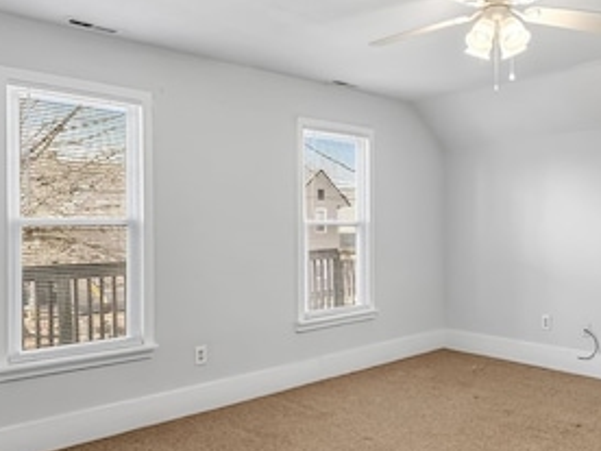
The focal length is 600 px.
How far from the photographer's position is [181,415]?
13.5 feet

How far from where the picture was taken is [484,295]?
5.67 metres

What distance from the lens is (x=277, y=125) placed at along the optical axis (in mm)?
4702

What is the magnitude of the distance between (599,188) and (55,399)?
430 cm

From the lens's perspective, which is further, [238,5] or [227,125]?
[227,125]

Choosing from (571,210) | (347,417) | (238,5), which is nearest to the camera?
(238,5)

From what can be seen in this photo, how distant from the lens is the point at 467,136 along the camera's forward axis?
5.68 meters

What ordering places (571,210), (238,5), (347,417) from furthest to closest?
(571,210), (347,417), (238,5)

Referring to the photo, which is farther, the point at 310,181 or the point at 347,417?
the point at 310,181

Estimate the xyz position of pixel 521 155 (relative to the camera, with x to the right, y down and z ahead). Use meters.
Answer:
(2.07, -0.64, 5.34)

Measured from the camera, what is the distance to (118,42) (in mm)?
3927

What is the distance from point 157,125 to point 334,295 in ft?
7.10

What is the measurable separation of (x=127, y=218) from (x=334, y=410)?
189cm

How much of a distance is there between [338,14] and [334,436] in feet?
8.16

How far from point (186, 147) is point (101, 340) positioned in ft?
4.52

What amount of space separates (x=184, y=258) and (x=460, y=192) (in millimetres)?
2988

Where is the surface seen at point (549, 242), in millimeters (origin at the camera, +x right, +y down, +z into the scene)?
(2253, 159, 5127)

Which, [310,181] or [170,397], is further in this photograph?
[310,181]

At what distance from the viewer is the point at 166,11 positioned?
11.2 feet

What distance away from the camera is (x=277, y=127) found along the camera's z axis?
4.70 m

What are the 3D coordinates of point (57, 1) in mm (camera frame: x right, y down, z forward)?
(-1231, -1160, 3288)

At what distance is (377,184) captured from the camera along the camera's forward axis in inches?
214

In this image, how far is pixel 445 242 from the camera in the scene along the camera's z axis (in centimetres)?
602
